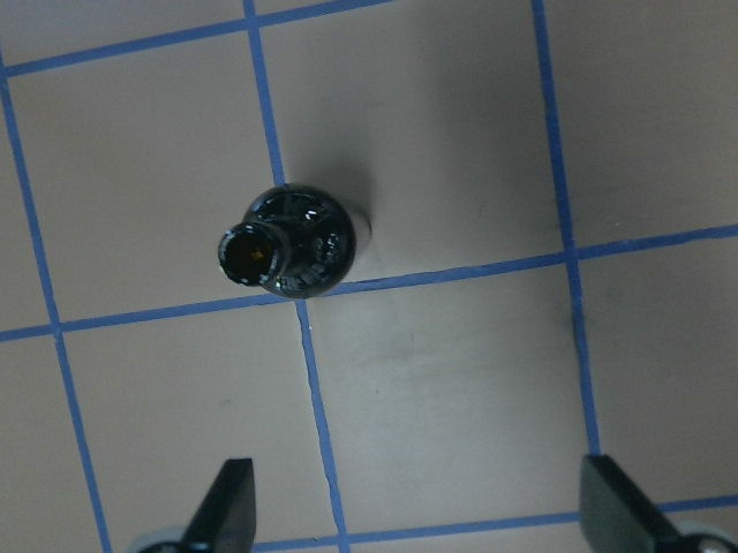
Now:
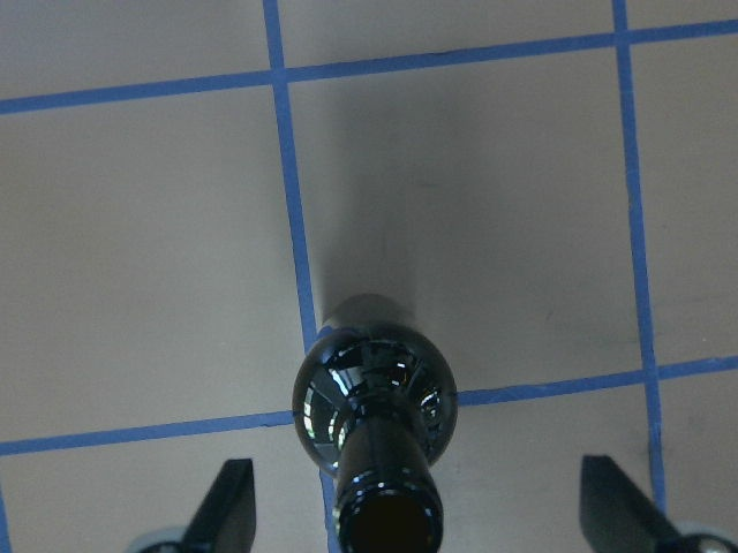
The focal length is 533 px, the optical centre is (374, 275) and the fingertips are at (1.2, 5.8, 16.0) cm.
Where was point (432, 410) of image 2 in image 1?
[332, 244]
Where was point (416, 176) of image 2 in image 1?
[366, 97]
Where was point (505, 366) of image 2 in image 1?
[446, 252]
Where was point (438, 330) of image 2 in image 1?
[389, 222]
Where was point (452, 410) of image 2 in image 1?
[349, 248]
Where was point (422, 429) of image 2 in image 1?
[316, 246]
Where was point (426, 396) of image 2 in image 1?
[328, 234]
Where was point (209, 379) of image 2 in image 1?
[212, 269]
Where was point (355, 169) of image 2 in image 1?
[316, 95]
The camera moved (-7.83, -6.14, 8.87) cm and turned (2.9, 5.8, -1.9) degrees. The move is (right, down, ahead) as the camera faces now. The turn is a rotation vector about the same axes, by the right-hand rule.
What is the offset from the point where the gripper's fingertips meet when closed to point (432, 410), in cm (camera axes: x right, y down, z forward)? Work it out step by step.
In image 1: (332, 244)
Lens distortion: small
Corrected for the turn = (332, 244) rotated by (-2.9, -5.8, 1.9) degrees = (278, 269)
Shift in x = 278 − 432 = -154 px
Pixels from centre = 278 − 374 = -96 px
Depth = (focal length × move right − pixels from centre × move ahead) ÷ shift = (533 × (-7.83) − (-96) × 8.87) ÷ (-154) = (-4173.39 − (-851.52)) ÷ (-154) = -3321.87 ÷ (-154) = 21.6 cm
Right of the camera = (x − centre x) × depth ÷ focal length = (432 − 374) × 21.6 ÷ 533 = 2.4 cm
Down from the camera = (y − centre y) × depth ÷ focal length = (410 − 275) × 21.6 ÷ 533 = 5.5 cm
From the fingertips = (right, down, depth) − fingertips = (2.4, 5.5, 21.6) − (1.2, 5.8, 16.0) = (1.2, -0.3, 5.6) cm
Between the fingers? no
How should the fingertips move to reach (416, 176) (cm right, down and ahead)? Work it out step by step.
In image 1: (366, 97)
Lens distortion: small
Corrected for the turn = (366, 97) rotated by (-2.9, -5.8, 1.9) degrees = (318, 124)
Shift in x = 318 − 416 = -98 px
Pixels from centre = 318 − 374 = -56 px
Depth = (focal length × move right − pixels from centre × move ahead) ÷ shift = (533 × (-7.83) − (-56) × 8.87) ÷ (-98) = (-4173.39 − (-496.72)) ÷ (-98) = -3676.67 ÷ (-98) = 37.5 cm
Right of the camera = (x − centre x) × depth ÷ focal length = (416 − 374) × 37.5 ÷ 533 = 3.0 cm
Down from the camera = (y − centre y) × depth ÷ focal length = (176 − 275) × 37.5 ÷ 533 = -7.0 cm
From the fingertips = (right, down, depth) − fingertips = (3.0, -7.0, 37.5) − (1.2, 5.8, 16.0) = (1.8, -12.8, 21.5) cm
Between the fingers? no
